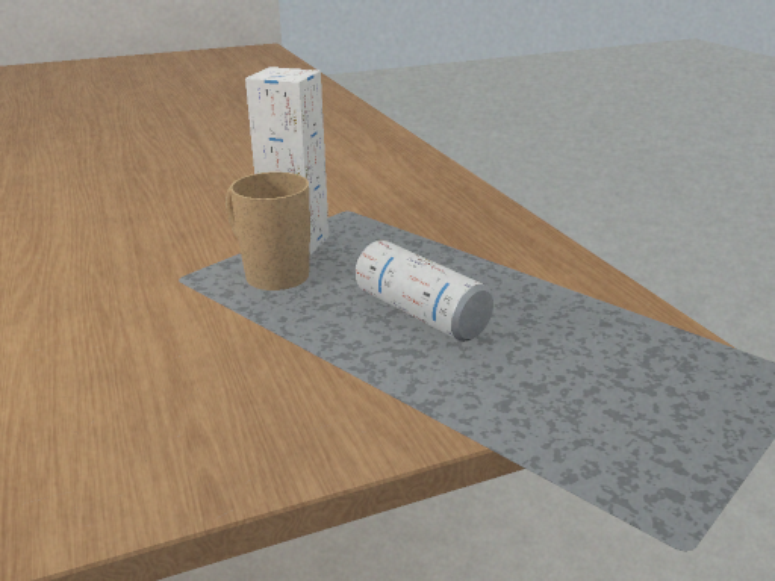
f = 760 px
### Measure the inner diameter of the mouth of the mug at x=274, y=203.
Roughly 3 in.

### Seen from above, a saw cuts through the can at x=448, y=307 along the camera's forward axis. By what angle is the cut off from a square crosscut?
Roughly 48 degrees.

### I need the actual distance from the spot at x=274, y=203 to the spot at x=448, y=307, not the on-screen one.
Roughly 8 in.

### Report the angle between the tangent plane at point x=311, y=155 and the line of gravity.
Roughly 0 degrees.

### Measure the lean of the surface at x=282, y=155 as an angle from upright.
Roughly 0 degrees.

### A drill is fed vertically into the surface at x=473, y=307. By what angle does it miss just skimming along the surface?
Roughly 1 degree.

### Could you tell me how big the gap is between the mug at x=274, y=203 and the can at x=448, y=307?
Roughly 2 in.

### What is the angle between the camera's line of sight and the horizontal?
Roughly 28 degrees.

